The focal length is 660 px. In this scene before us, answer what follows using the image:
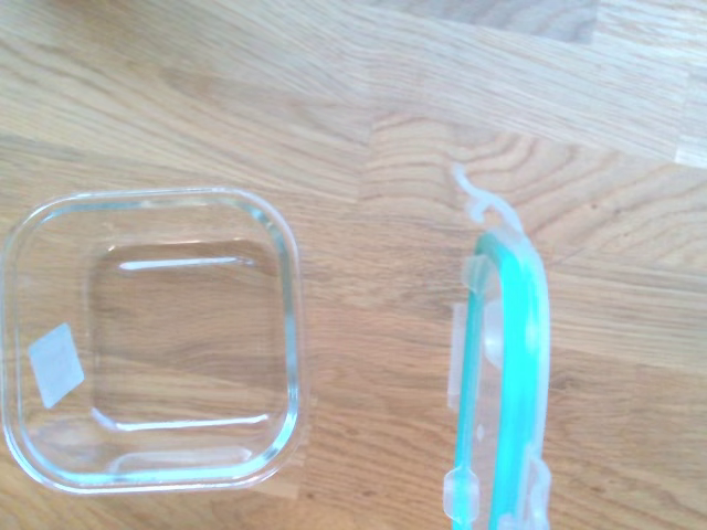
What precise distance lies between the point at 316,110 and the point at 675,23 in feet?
0.60

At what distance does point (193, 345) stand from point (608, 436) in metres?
0.21

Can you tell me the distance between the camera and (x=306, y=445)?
1.076 feet

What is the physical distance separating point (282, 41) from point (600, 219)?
0.18m

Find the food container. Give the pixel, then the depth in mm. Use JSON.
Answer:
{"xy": [148, 338], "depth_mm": 333}

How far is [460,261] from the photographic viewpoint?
1.081 ft

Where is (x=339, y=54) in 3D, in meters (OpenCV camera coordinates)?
(-0.012, -0.109, 0.338)

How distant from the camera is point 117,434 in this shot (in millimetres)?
331

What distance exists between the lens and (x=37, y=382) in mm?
297

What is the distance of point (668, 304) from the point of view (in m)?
0.32

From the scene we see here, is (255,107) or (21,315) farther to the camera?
(255,107)

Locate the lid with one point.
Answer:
(502, 374)

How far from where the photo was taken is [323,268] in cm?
33.2

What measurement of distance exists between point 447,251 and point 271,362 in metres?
0.10

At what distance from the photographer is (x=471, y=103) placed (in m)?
0.33

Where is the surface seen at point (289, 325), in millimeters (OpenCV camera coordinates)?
(-31, 24, 282)

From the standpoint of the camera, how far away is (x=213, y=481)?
0.939ft

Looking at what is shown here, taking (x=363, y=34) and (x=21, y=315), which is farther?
(x=363, y=34)
